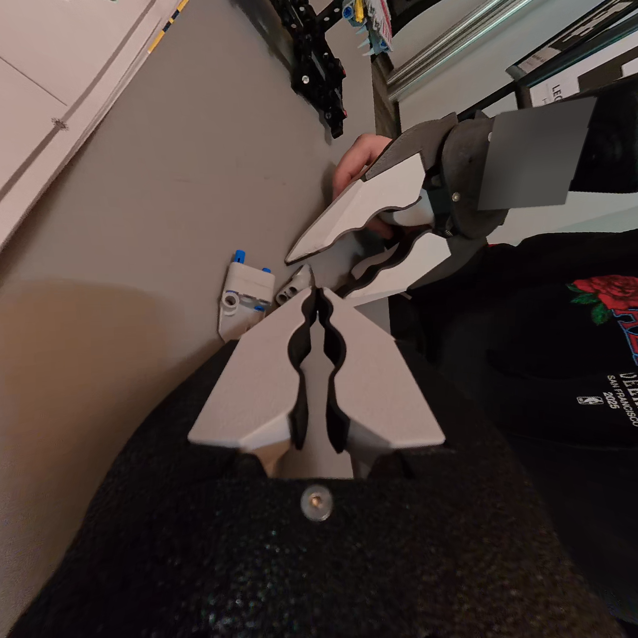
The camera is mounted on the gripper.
In terms of distance to the camera, which is greater: point (266,77) or point (349,315)? Reply in plain English.
Checking point (266,77) against point (349,315), the farther from the camera turns out to be point (266,77).
Order point (146,11) and point (381,102) by distance to the camera: which is closest? Reply in plain English.
Of the two, point (146,11) and point (381,102), the one nearest the camera is point (146,11).
Which object has the greater depth, point (419,128) or point (55,325)? Reply in plain English.
Comparing how far point (419,128) and point (55,325) are from the camera, the farther is point (419,128).
what depth is point (390,383) at
No need to be exact. Reply in plain English.
The picture puts point (390,383) at a depth of 0.08 m.
Point (390,383) to point (266,77), how far? No need to be exact. Reply in plain English.
The actual distance between point (390,383) and point (266,77) is close to 0.22 m.
Could you tell me how far apart point (146,11) and point (381,102) really are? No need to be exact. Reply in plain English.
The estimated distance from point (381,102) to point (146,11) is 3.85 m.
